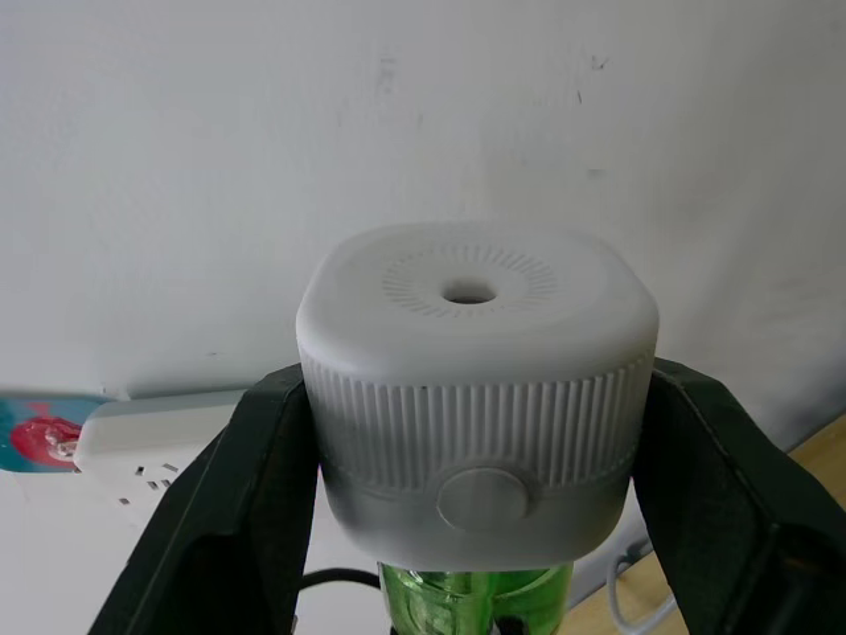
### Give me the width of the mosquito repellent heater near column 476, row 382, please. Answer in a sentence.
A gripper closing on the mosquito repellent heater near column 476, row 382 needs an opening of about 49 millimetres.

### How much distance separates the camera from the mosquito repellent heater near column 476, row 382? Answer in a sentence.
Relative to the camera, the mosquito repellent heater near column 476, row 382 sits at a depth of 67 millimetres.

